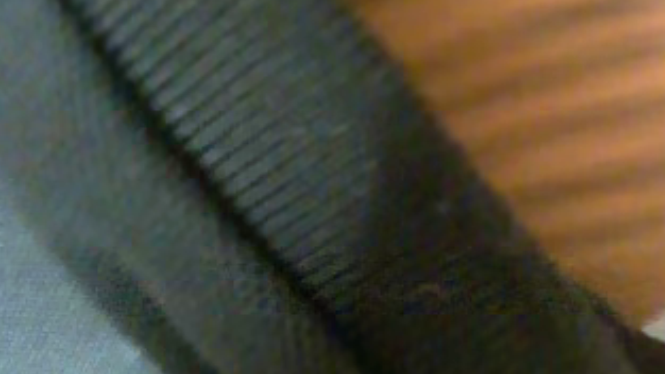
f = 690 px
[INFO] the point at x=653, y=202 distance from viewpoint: 2.9 inches
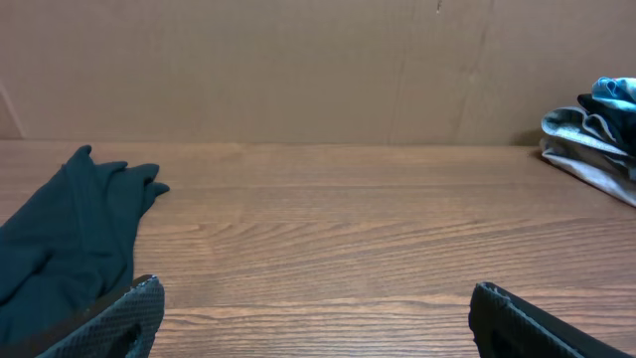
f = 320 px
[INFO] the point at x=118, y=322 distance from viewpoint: 2.9 inches
